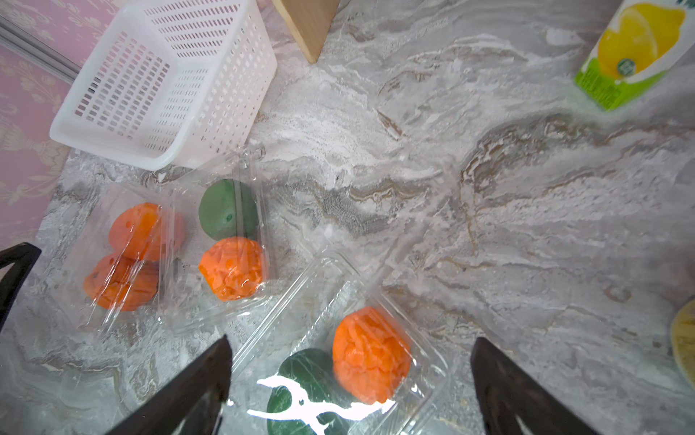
If the image is given a quarter turn clockwise, would the green fruit at (223, 222) end up below or above the lumpy orange fruit at (370, 348)?
a. above
b. below

a.

With the photo rotated by one half turn, is the green fruit at (223, 222) to the right or left of the lumpy orange fruit at (370, 348)?
a. left
b. right

b.

Would the lumpy orange fruit at (370, 348) need a longer hook than the green fruit at (223, 222) to pull it in to the camera?
a. no
b. yes

a.

Reading the picture as a north-up map, is the green fruit at (223, 222) further south than the lumpy orange fruit at (370, 348)?
a. yes
b. no

b.

To bring the camera into contact with one of the green fruit at (223, 222) or the lumpy orange fruit at (370, 348), which needs more travel?
a. the green fruit
b. the lumpy orange fruit

a.

